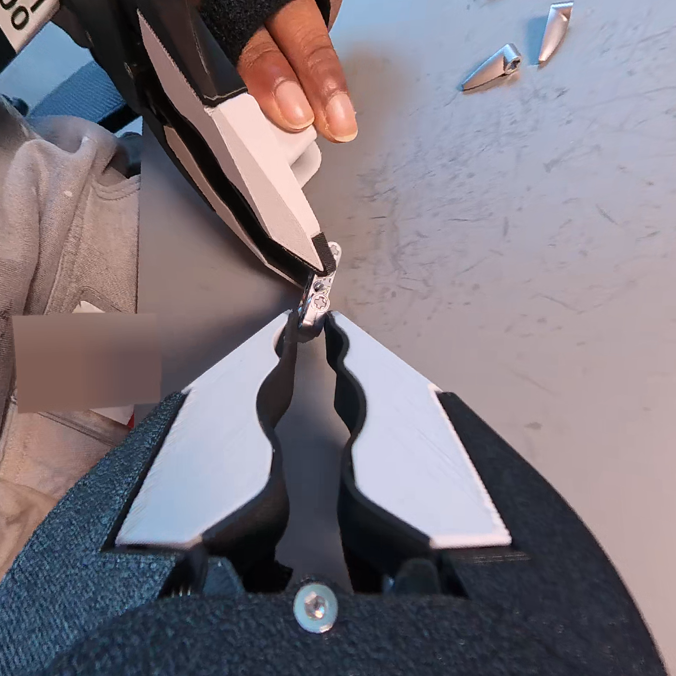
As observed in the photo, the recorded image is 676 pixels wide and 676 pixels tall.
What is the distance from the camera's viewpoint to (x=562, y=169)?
0.157m

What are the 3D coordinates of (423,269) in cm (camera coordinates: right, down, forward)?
(3.5, -2.8, 16.8)

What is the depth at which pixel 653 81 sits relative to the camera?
0.154m

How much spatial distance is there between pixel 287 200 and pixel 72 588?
0.123 metres

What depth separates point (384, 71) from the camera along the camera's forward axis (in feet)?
0.668

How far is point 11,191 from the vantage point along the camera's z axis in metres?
0.188

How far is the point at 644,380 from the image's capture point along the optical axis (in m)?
0.130

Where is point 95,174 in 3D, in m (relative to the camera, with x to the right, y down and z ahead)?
(-0.155, -0.103, 0.244)

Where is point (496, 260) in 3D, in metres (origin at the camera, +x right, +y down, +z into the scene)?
(0.060, -0.029, 0.157)

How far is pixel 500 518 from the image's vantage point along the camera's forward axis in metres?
0.068

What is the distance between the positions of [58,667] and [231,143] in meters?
0.138

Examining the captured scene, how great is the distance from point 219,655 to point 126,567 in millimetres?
22

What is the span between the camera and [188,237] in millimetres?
229

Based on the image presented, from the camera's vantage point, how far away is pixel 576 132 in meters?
0.160

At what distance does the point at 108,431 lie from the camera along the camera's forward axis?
8.33 inches

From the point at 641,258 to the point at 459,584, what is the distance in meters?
0.133
